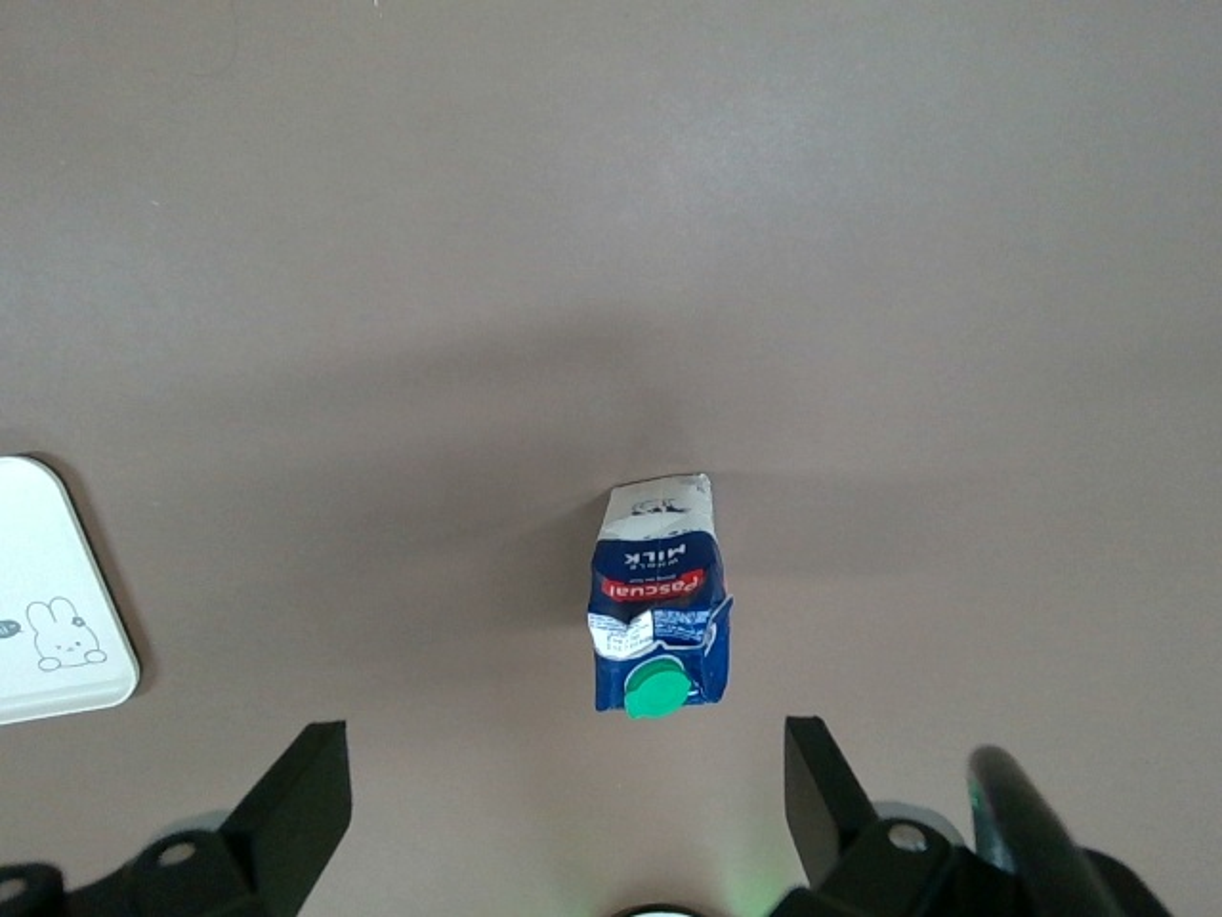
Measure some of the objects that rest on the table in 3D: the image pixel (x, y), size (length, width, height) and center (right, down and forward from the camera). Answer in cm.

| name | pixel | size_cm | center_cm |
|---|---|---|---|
| blue milk carton | [659, 604] | [7.5, 7.4, 20.2] | [3.0, 7.0, 46.0] |

